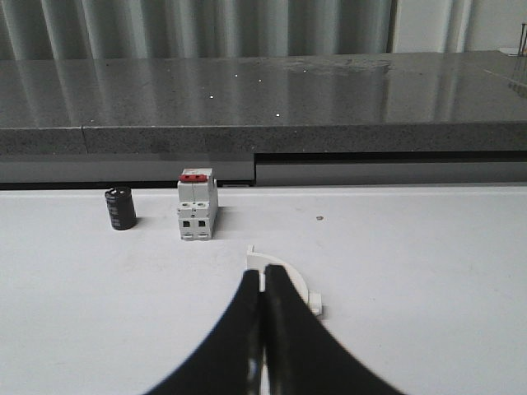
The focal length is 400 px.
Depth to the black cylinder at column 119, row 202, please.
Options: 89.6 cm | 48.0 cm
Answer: 48.0 cm
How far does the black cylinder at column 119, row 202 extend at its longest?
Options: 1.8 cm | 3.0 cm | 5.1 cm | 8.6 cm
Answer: 5.1 cm
